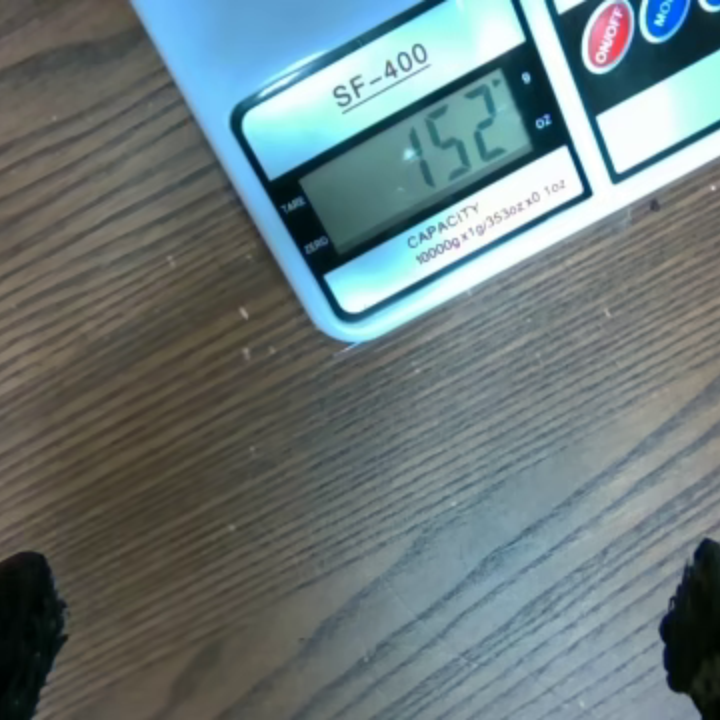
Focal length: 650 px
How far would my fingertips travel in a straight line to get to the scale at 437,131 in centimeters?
about 10.1 cm

